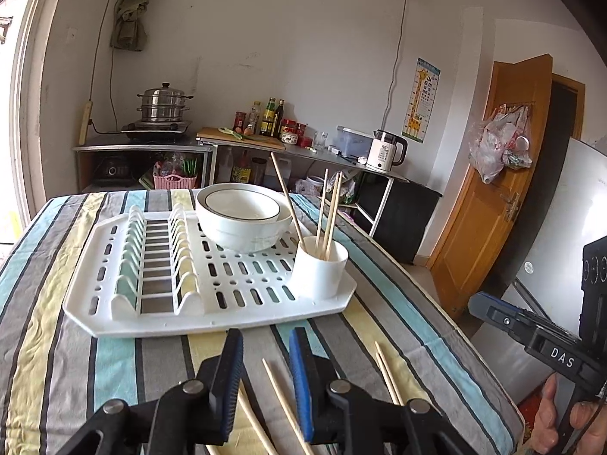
Is the white bowl at pixel x=221, y=222 or the kettle bigger in real life? -> kettle
As the image shows it, is the kettle left or right of the white bowl at pixel x=221, y=222? -> right
In this wrist-camera image, is the kettle farther from the camera than the white bowl at pixel x=221, y=222 or closer to it? -> farther
